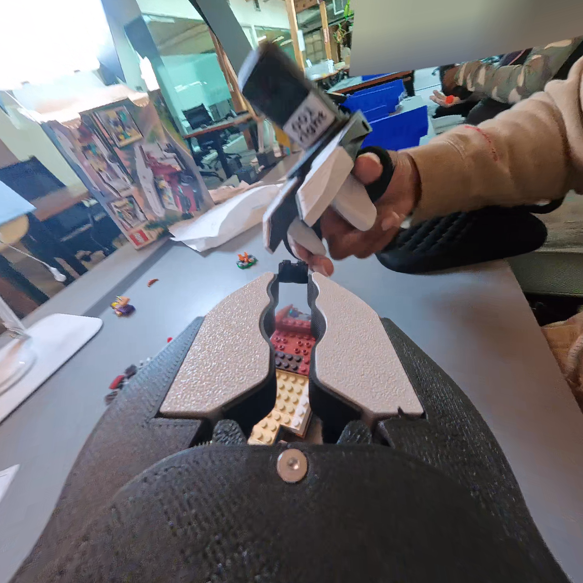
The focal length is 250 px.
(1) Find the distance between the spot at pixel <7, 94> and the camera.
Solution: roughly 51.6 centimeters
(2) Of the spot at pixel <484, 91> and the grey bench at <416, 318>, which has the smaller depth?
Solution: the grey bench at <416, 318>
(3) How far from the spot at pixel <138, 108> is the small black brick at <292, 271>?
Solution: roughly 59.3 centimeters
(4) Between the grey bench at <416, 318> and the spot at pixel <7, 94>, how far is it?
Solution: roughly 85.8 centimeters
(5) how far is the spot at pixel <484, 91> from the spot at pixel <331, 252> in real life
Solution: roughly 138.4 centimeters
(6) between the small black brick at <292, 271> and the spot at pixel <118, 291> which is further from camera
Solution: the spot at pixel <118, 291>
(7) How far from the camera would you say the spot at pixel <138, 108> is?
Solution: roughly 50.4 centimeters
